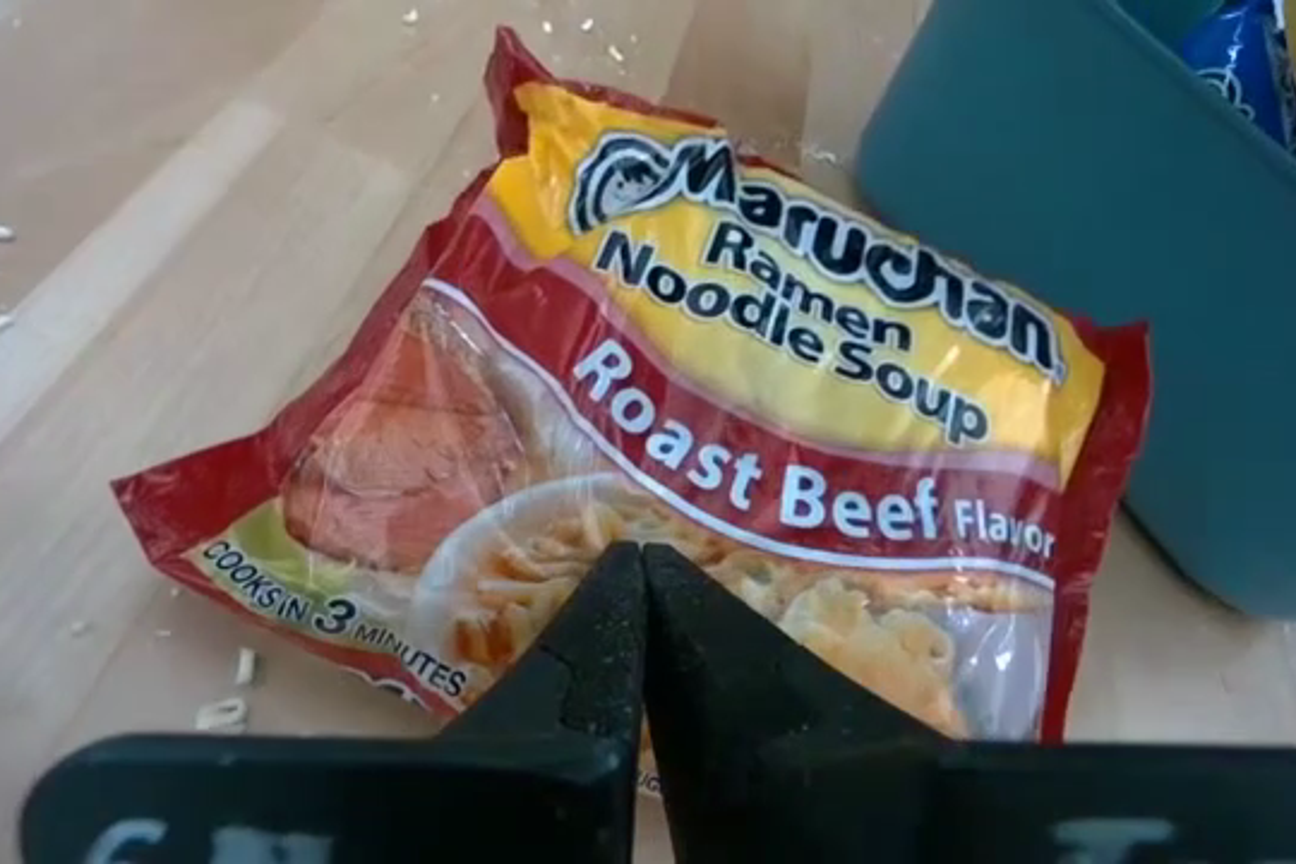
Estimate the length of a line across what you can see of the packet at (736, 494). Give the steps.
Physical size: about 14.2 cm
Endpoints: (367, 317), (1077, 659)
Size in the image = sqrt((1077 - 367)^2 + (659 - 317)^2) = 788 px
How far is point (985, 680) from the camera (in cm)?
12.5
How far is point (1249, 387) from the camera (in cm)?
18.0
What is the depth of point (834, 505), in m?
0.126
